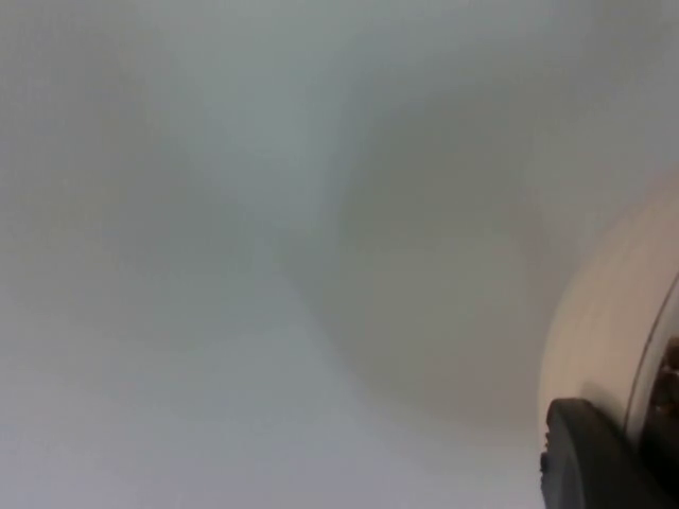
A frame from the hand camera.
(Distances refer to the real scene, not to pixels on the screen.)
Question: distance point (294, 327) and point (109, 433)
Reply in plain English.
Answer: I'd say 61 millimetres.

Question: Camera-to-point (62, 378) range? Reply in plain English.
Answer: Somewhere near 185 millimetres.

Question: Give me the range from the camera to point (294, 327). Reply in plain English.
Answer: Its depth is about 198 millimetres.

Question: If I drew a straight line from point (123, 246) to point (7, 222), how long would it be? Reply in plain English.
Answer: Around 30 millimetres.

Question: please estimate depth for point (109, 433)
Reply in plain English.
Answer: Approximately 190 millimetres.

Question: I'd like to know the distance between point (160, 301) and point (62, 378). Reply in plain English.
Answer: Around 34 millimetres, point to point.

